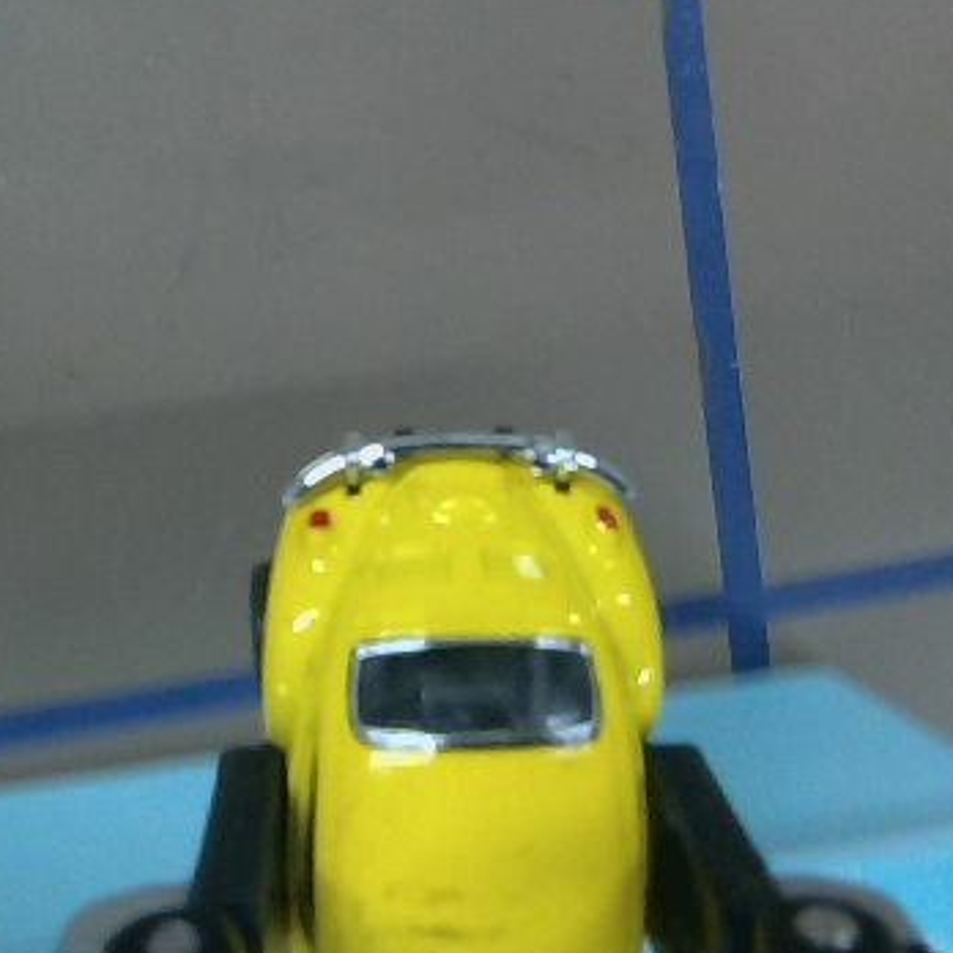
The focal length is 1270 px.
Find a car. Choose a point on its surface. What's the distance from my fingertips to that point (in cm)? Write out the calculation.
Where the fingertips would meet: pixel (457, 817), depth ≈ 16.0 cm
Car: pixel (458, 639), depth ≈ 14.1 cm
Ahead = object depth − fingertip depth = 14.1 − 16.0 = -1.9 cm
Right of the fingertips ≈ -0.1 cm
Down from the fingertips ≈ -2.7 cm
Straight-line distance = √(ahead² + right² + down²) = √((-1.9)² + (-0.1)² + (-2.7)²) = 3.3 cm
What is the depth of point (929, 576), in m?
0.324
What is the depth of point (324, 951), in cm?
13.4
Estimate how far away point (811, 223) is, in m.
0.310
